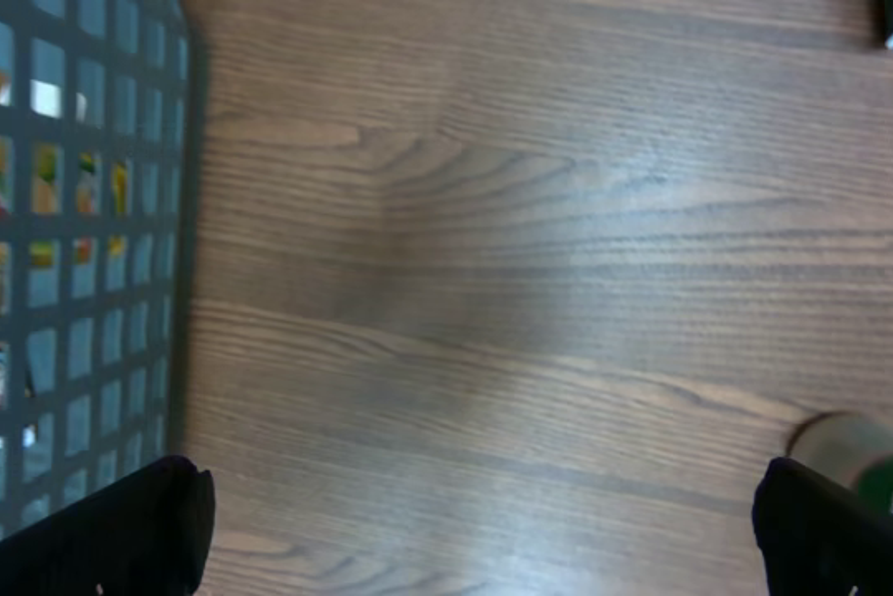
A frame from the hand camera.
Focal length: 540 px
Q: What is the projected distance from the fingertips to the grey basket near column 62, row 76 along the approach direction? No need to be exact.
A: 6 in
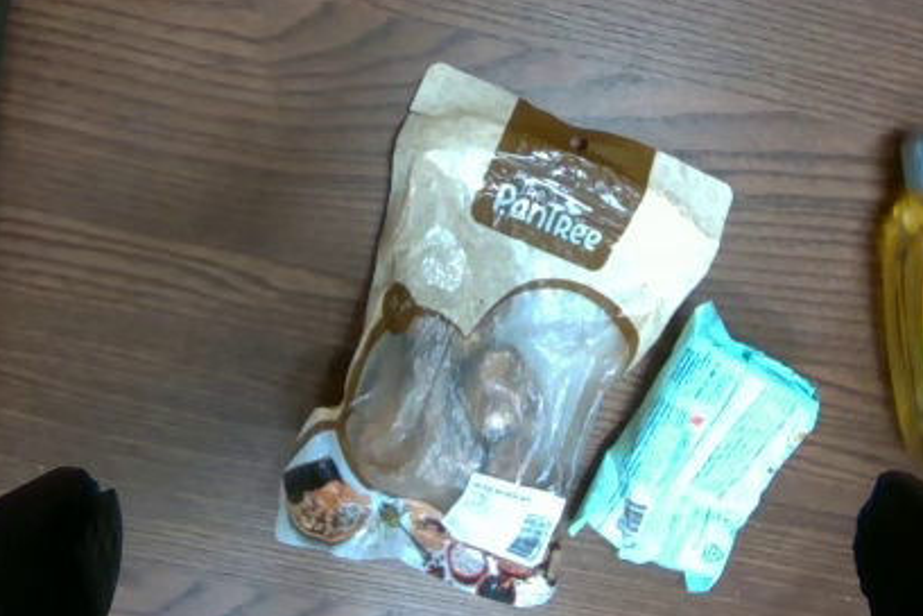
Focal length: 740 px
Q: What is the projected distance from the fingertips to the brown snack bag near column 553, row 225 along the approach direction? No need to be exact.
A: 9 in
